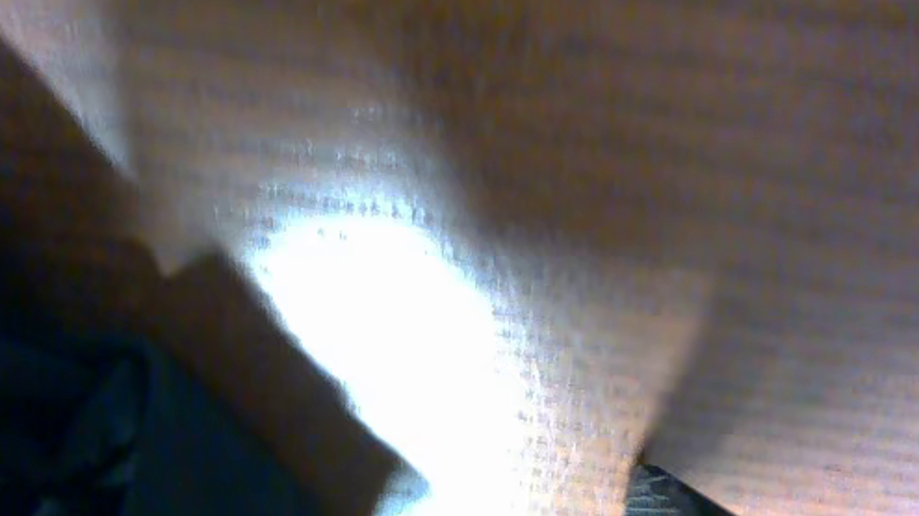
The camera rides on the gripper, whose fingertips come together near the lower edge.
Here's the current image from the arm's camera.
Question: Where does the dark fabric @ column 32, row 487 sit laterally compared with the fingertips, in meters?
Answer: From here, 0.044 m to the left.

